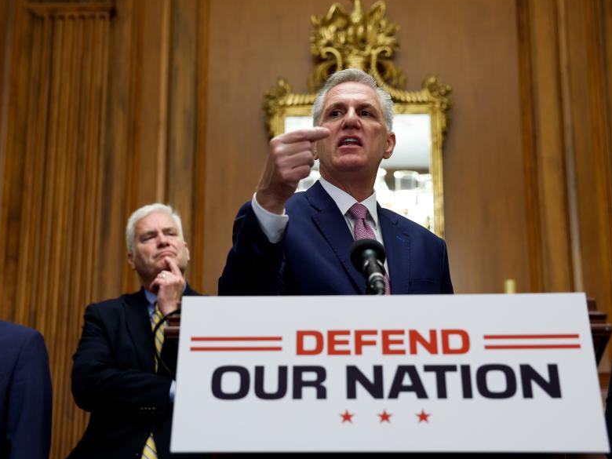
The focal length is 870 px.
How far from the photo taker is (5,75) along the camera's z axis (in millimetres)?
4774

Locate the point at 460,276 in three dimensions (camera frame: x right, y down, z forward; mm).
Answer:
(790, 241, 4494)

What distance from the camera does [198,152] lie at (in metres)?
4.68

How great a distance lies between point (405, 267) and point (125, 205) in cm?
271

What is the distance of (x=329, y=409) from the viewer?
1.45m

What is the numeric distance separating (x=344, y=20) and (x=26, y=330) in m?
2.47

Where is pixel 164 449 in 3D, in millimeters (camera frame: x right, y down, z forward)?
(-462, 717, 2835)

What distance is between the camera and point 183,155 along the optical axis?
15.2ft

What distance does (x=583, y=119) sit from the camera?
15.0 feet

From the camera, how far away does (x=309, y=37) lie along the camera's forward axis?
482 centimetres

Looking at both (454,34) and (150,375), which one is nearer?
(150,375)

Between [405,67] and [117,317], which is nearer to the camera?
[117,317]

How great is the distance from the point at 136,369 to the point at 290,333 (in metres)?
1.65

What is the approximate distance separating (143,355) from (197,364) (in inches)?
64.5

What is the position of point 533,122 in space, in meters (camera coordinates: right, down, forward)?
(1.20, -0.57, 4.67)

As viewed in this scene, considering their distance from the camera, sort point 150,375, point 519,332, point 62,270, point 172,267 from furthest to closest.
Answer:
point 62,270 → point 172,267 → point 150,375 → point 519,332

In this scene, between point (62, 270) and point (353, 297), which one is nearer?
point (353, 297)

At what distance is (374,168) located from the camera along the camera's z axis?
7.55 ft

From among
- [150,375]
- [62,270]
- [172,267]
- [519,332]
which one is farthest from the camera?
[62,270]

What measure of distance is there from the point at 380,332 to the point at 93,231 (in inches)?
128

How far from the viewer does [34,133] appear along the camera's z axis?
15.3 ft

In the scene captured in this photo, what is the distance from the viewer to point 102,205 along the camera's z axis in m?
4.54

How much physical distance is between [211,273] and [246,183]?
1.72 feet
